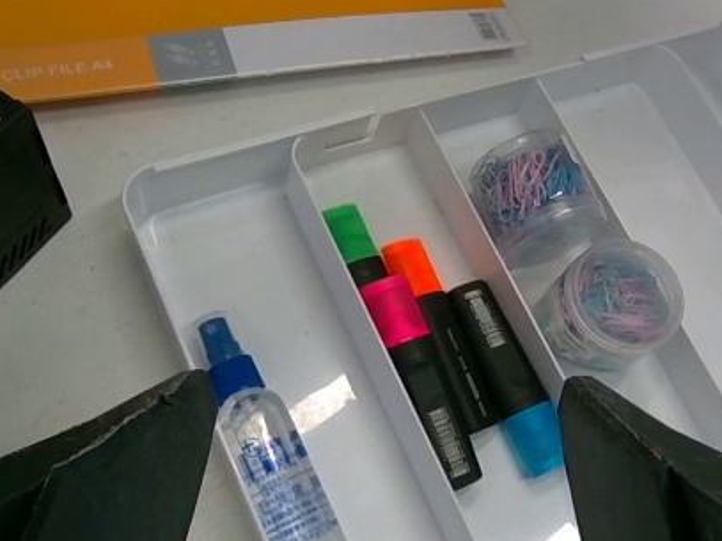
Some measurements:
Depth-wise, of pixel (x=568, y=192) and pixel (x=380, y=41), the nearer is pixel (x=568, y=192).
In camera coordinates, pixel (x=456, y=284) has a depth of 14.9 inches.
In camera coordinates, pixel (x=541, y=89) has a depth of 16.1 inches.
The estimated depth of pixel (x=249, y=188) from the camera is 14.9 inches.
